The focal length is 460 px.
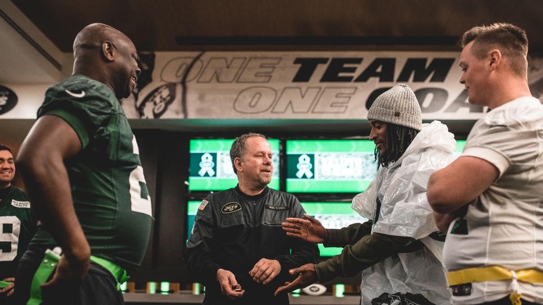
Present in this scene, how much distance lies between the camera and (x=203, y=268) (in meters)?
2.23

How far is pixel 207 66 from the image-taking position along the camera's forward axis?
4.77 m

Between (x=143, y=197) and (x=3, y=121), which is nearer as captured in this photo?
(x=143, y=197)

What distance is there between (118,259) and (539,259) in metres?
1.06

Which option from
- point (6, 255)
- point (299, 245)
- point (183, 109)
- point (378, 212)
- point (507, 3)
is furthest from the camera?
point (183, 109)

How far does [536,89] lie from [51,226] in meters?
4.87

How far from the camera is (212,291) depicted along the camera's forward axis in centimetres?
231

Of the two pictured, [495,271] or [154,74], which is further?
[154,74]

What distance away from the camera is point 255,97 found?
470cm

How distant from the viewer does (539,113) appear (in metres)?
1.19

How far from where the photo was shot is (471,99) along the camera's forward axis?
1.40 m

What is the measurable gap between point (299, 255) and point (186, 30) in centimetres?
278

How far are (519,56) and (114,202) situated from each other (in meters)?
1.18

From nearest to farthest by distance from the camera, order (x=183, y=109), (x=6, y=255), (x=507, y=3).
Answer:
(x=6, y=255) < (x=507, y=3) < (x=183, y=109)

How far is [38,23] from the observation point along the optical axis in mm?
4165

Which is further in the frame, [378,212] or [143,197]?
[378,212]

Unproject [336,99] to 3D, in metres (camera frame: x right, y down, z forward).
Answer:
(0.66, -0.54, 4.67)

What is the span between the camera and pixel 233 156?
267 cm

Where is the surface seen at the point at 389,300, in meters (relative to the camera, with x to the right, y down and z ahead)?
(0.45, 0.56, 1.75)

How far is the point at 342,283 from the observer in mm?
4332

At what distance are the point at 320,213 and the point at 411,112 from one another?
9.48 ft

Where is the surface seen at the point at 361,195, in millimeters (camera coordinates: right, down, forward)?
(426, 205, 2179)

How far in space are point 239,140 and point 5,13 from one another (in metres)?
2.45
